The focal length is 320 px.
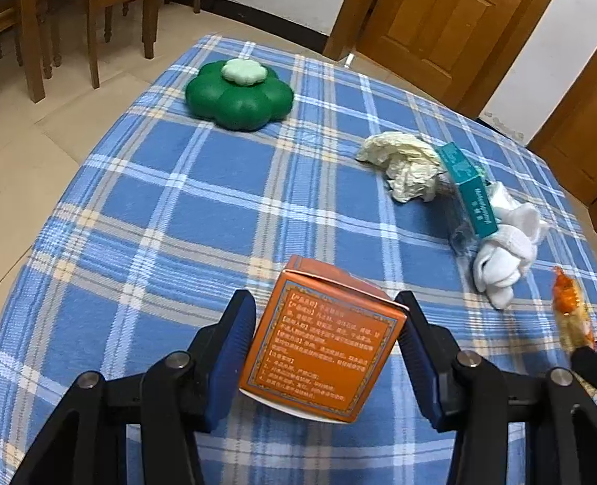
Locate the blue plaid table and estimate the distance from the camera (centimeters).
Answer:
(174,203), 19.7 centimeters

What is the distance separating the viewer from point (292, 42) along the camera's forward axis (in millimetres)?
1718

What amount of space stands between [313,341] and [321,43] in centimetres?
199.2

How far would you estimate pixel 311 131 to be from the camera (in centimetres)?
27.6

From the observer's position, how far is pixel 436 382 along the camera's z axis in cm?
6.9

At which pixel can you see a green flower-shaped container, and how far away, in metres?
[240, 98], 0.237 metres

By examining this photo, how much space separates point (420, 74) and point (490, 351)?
2.040m

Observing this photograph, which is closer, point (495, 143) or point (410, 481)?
point (410, 481)

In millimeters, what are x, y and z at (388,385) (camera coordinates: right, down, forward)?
(49, 81, 164)

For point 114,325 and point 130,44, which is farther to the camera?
point 130,44

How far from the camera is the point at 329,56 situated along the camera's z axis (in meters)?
1.715

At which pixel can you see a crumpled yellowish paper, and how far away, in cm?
[406,169], 24.1 cm

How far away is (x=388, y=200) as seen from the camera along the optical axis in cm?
25.0

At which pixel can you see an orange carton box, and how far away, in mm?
[321,340], 97 mm

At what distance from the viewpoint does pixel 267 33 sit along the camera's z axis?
1731 millimetres

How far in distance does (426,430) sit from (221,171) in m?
0.214

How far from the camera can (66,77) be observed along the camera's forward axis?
3.508 ft

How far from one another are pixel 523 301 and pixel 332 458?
0.669ft

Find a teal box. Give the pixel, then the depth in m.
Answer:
(469,188), 0.192 m

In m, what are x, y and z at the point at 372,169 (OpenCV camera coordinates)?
(0.064, -0.063, 0.268)

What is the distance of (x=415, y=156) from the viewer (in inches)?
9.34

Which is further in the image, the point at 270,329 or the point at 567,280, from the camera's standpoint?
the point at 567,280
